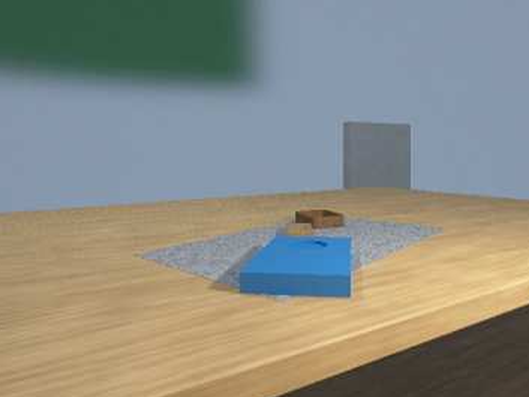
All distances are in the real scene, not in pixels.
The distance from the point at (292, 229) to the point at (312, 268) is 0.25 metres.
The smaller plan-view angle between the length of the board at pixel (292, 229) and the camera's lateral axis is 86 deg.
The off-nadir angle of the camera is 84 deg.
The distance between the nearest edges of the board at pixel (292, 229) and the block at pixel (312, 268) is 0.07 metres.
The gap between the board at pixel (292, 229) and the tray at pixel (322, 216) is 0.01 metres.
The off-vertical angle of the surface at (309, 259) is 90 deg.
